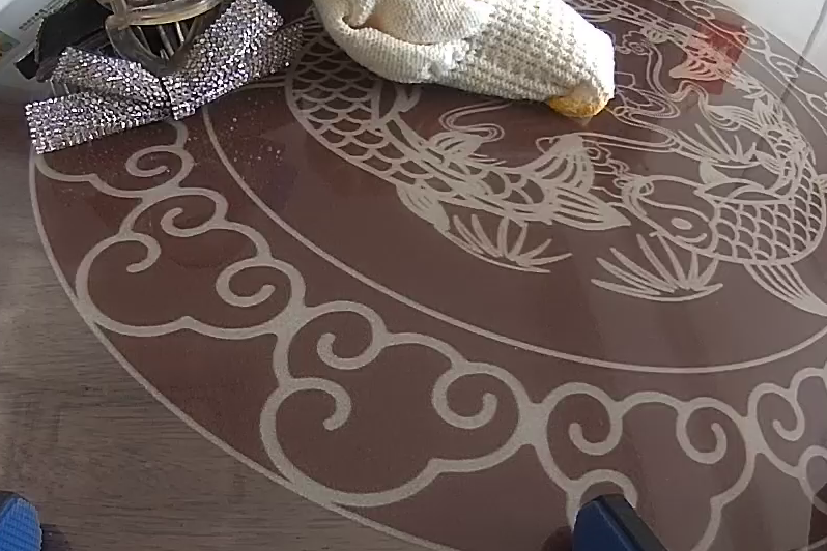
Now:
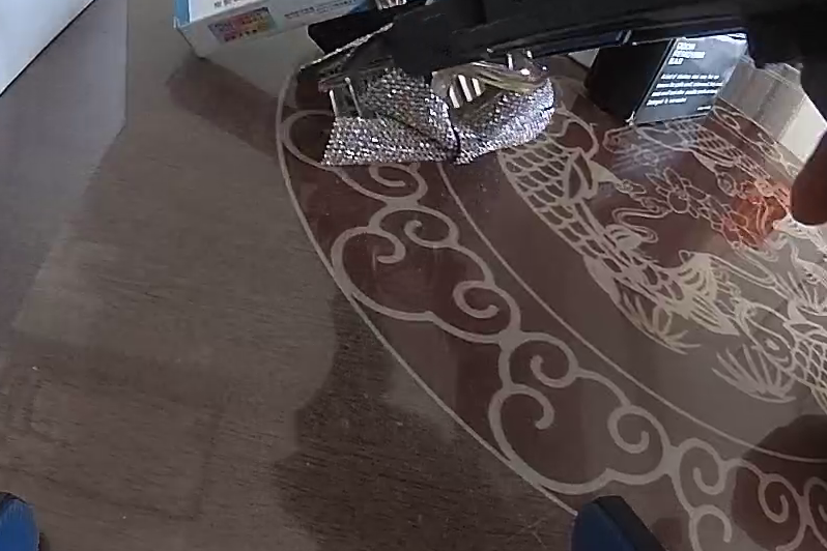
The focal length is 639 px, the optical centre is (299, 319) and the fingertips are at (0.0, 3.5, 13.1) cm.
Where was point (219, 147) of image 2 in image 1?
out of view
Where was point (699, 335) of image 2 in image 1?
[568, 240]
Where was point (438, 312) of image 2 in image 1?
[197, 313]
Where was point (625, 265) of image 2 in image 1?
[456, 179]
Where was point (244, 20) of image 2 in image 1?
out of view
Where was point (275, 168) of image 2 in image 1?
[26, 197]
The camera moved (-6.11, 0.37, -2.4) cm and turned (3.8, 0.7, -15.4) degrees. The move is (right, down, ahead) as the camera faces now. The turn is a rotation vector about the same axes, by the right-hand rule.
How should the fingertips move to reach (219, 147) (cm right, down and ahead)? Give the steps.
In image 1: out of view, so can't triangulate
Estimated depth ≈ 19.4 cm
Right of the camera ≈ -2.5 cm
Down from the camera ≈ -5.4 cm
Offset = (right, down, depth) − fingertips = (-2.5, -5.4, 19.4) − (0.0, 3.5, 13.1) = (-2.5, -8.9, 6.3) cm
Between the fingers? no
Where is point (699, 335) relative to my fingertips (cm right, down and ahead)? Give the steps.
In image 1: (568, 240)
Lens distortion: too large to triangulate
Estimated depth ≈ 18.0 cm
Right of the camera ≈ 13.1 cm
Down from the camera ≈ 0.5 cm
Offset = (right, down, depth) − fingertips = (13.1, 0.5, 18.0) − (0.0, 3.5, 13.1) = (13.1, -3.0, 4.9) cm
Between the fingers? no
